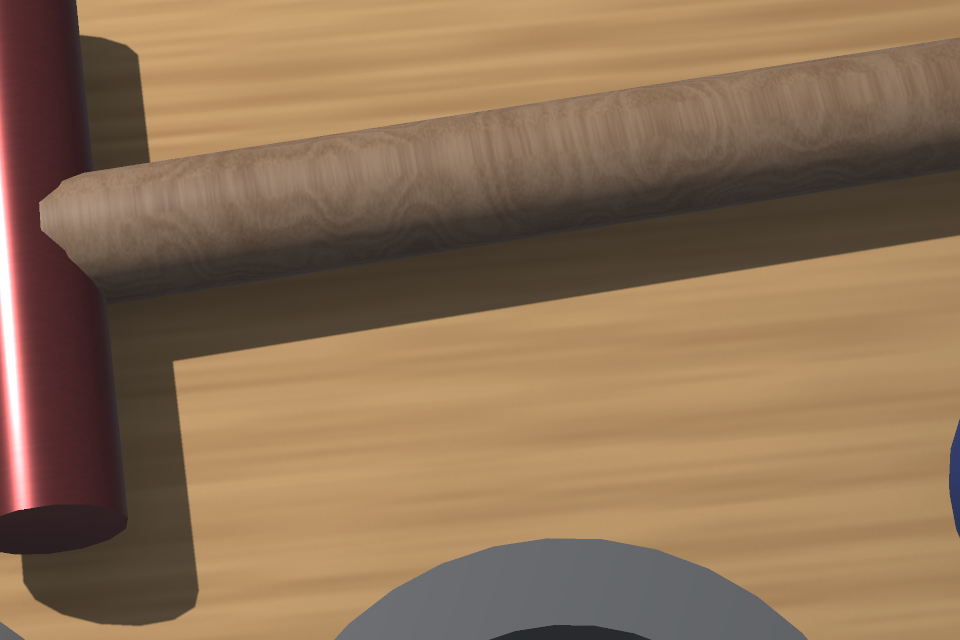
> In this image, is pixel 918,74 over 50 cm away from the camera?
no
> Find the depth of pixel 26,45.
36.0 cm
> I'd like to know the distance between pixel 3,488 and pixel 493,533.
8.7 cm
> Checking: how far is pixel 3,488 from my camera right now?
32.6 cm
